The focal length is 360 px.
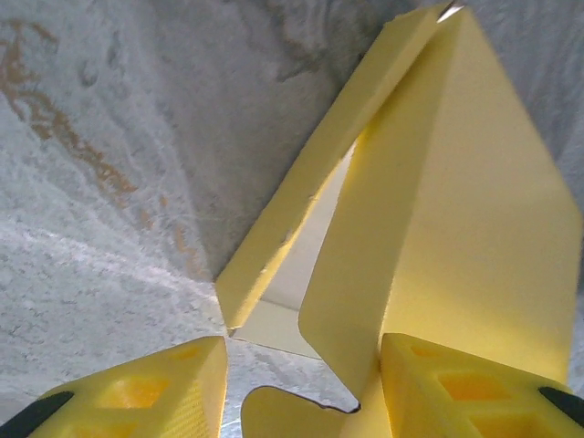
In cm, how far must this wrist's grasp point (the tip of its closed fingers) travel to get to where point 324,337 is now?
2.4

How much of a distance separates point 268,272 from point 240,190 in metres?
0.036

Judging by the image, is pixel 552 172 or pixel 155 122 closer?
pixel 155 122

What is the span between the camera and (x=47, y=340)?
0.450 feet

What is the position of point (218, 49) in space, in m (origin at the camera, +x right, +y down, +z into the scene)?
(-0.026, -0.057, 0.120)

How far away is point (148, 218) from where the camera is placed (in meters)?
0.134

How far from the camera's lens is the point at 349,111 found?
132mm

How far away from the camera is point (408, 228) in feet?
0.355

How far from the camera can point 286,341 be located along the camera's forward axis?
200 millimetres

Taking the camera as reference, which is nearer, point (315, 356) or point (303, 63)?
point (303, 63)

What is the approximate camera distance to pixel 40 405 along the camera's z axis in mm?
60

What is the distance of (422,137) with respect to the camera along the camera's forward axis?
11.5 centimetres

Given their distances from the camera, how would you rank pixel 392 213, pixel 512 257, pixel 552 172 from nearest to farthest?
1. pixel 392 213
2. pixel 512 257
3. pixel 552 172

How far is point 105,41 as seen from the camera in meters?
0.105

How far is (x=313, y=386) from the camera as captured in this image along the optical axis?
0.231 m

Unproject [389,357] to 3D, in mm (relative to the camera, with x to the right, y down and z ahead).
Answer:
(22, 33, 85)

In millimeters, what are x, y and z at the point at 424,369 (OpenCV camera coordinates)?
(25, 29, 70)

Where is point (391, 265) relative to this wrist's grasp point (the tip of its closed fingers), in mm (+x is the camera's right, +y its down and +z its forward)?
(27, -21, 14)

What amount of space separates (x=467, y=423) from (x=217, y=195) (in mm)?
114

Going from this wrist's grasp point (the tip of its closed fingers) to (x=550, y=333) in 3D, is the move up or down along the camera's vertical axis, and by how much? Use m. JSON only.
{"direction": "down", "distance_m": 0.029}

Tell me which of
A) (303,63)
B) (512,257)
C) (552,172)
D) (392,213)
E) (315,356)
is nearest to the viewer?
(392,213)

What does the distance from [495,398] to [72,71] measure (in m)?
0.134

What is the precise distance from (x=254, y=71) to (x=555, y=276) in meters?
0.194

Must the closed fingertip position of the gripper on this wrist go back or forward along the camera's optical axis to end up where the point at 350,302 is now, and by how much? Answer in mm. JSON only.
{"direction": "forward", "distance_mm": 20}

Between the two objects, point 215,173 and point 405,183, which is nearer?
point 405,183

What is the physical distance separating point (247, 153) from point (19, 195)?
0.077 m

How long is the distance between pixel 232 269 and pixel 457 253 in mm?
89
